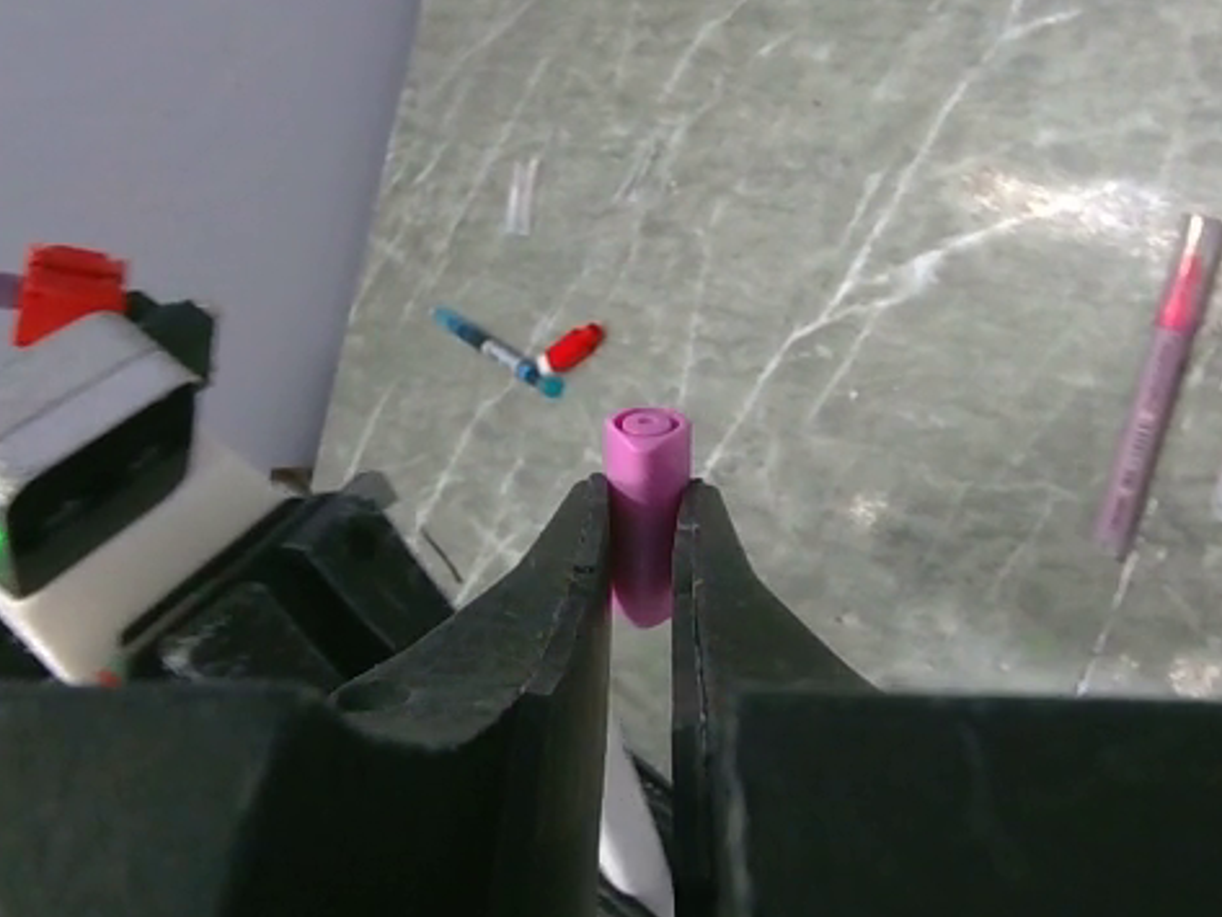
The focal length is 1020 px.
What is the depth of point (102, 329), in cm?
18.8
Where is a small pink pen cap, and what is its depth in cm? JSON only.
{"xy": [644, 440], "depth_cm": 13.6}
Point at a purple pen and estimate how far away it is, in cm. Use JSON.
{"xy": [1200, 251], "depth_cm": 33.6}
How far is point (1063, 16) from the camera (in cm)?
37.5
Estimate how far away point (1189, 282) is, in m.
0.34
